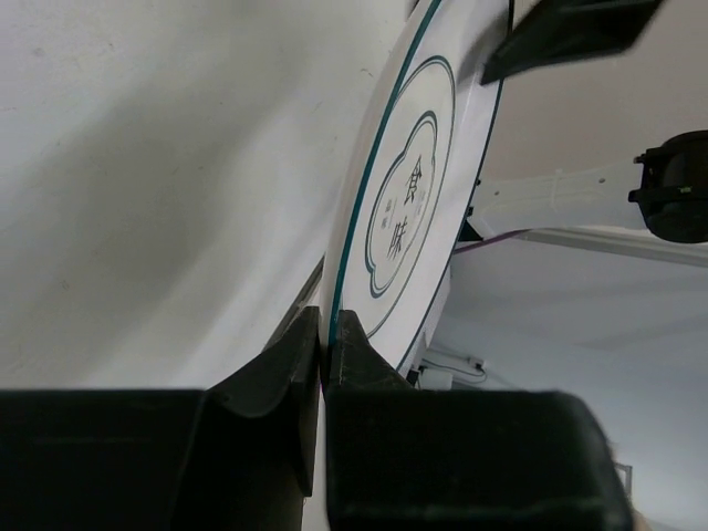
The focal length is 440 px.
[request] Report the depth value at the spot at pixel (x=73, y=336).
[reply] Around 256 mm
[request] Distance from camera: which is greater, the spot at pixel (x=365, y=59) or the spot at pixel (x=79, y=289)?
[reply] The spot at pixel (x=365, y=59)
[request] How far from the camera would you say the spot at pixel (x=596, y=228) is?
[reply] Around 862 mm
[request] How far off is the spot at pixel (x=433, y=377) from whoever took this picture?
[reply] Around 2520 mm
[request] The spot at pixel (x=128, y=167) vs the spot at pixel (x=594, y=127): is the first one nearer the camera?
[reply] Yes
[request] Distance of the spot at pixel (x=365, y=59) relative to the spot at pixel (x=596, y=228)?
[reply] Around 611 mm
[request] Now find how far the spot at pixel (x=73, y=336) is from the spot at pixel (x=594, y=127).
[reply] Around 834 mm
